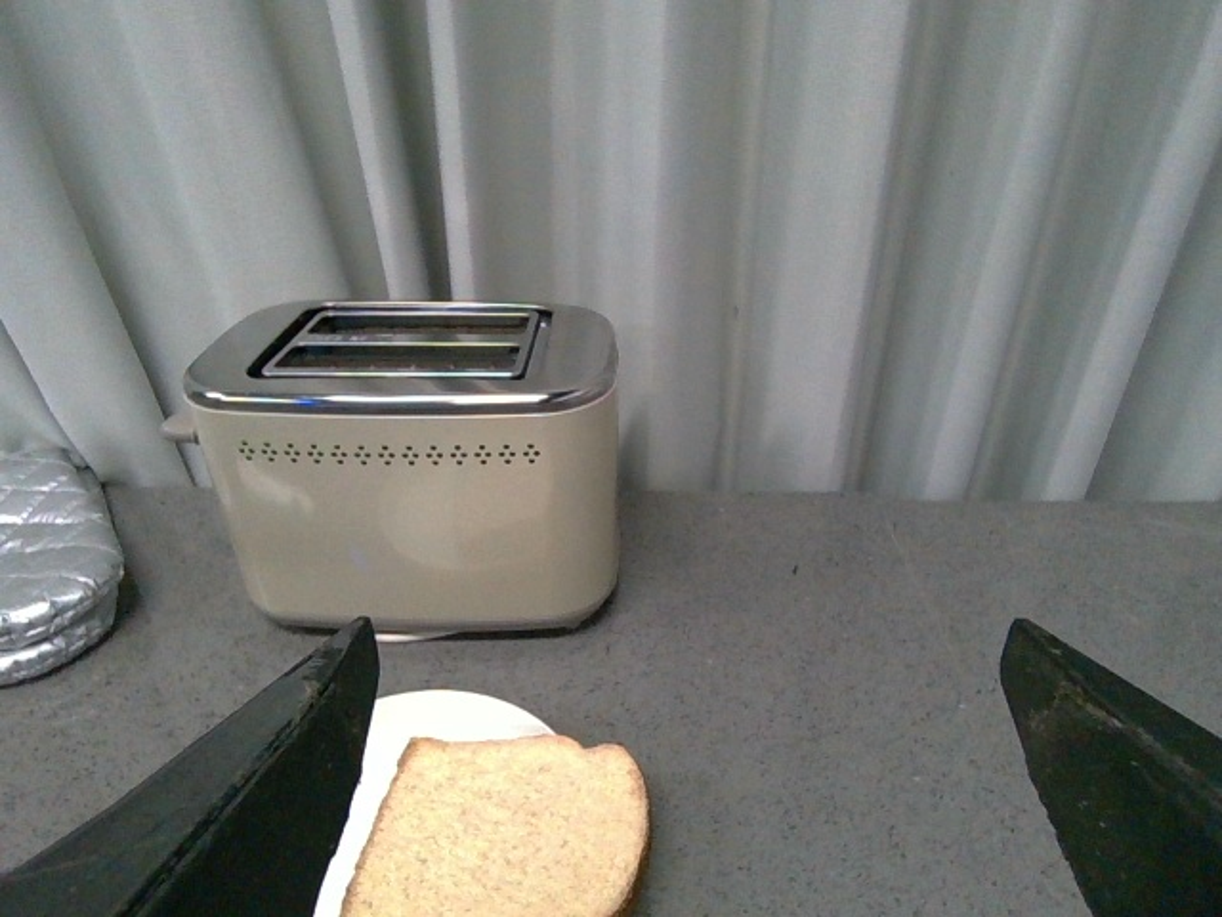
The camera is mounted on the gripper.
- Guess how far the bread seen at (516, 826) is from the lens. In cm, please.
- 36.0 centimetres
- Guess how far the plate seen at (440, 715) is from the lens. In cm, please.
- 43.6 centimetres
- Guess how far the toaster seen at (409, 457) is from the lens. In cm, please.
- 42.2 centimetres
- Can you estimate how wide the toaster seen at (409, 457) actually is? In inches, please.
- 9.4 inches
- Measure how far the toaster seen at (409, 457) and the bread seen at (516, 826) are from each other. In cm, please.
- 19.8 centimetres
